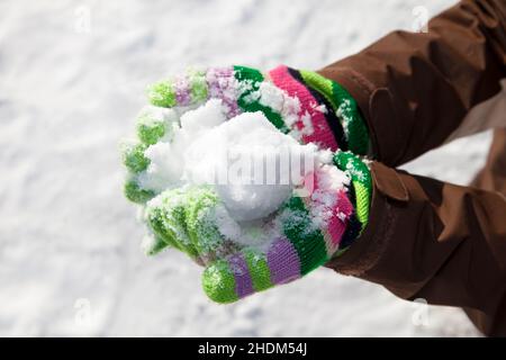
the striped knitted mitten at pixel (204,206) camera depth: 648 mm
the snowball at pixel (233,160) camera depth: 654 mm
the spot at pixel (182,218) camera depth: 659 mm
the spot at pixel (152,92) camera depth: 715 mm
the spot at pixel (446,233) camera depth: 710 mm
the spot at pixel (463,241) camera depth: 718 mm
